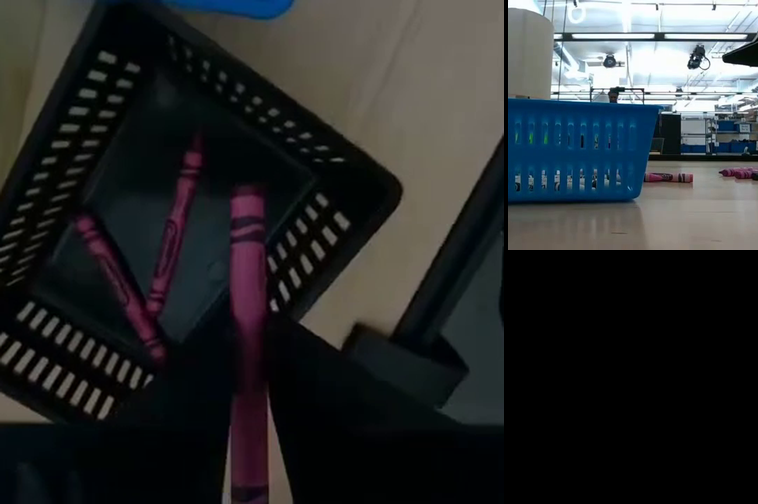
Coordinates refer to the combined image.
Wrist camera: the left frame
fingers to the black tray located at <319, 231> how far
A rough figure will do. 0.08 metres
